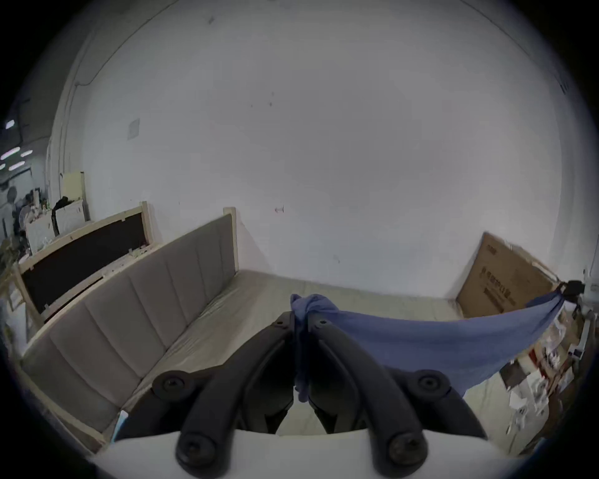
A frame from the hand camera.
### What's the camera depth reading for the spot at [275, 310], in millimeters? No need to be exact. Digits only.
774

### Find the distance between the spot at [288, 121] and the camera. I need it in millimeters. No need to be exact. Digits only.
725

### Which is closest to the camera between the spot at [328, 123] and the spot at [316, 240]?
spot at [328, 123]

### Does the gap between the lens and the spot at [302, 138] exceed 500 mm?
yes

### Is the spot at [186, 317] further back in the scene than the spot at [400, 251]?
no

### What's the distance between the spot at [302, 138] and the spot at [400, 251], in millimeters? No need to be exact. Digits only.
757

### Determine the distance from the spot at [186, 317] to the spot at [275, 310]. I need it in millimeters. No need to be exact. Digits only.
399

